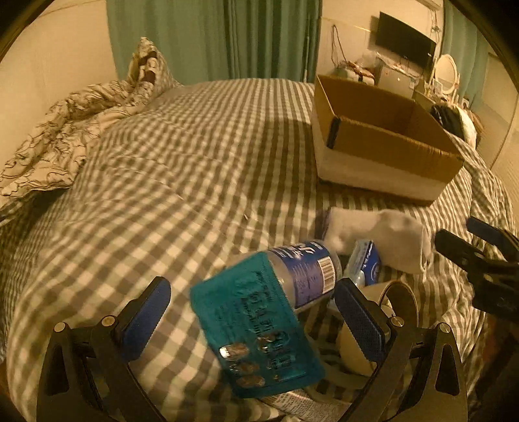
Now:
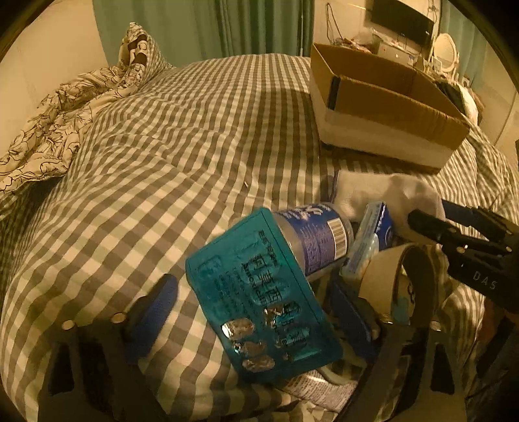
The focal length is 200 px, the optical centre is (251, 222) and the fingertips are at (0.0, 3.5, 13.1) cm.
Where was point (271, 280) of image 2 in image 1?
[265, 313]
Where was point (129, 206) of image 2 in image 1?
[138, 236]
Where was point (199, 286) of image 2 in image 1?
[201, 313]
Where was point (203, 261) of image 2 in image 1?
[206, 292]
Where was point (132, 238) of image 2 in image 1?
[142, 268]
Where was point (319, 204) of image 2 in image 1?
[312, 243]
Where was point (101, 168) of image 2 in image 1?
[109, 192]
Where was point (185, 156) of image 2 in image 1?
[189, 185]
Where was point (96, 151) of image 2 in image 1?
[103, 171]
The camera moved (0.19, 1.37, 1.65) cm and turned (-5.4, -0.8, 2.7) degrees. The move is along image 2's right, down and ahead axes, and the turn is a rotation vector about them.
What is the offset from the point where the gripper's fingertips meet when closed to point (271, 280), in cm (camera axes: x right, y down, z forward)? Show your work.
In image 1: (265, 313)
Lens distortion: too large to triangulate
Depth by eye: about 9.8 cm
Right of the camera = (x - centre x) * depth / focal length = (271 - 251) * 9.8 / 200 = 1.0 cm
Down from the camera = (y - centre y) * depth / focal length = (280 - 222) * 9.8 / 200 = 2.8 cm
Offset = (right, down, depth) - fingertips = (1.0, 2.8, 9.8) - (0.0, 3.5, 13.1) = (1.0, -0.7, -3.3) cm
Would the fingertips close on that exact spot? maybe
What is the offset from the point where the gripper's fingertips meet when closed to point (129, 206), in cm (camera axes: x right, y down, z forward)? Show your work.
In image 1: (138, 236)
Lens distortion: too large to triangulate
Depth by eye: about 12.5 cm
Right of the camera: about -8.8 cm
Down from the camera: about -1.1 cm
Offset = (right, down, depth) - fingertips = (-8.8, -1.1, 12.5) - (0.0, 3.5, 13.1) = (-8.8, -4.6, -0.6) cm
Would the fingertips close on that exact spot? no
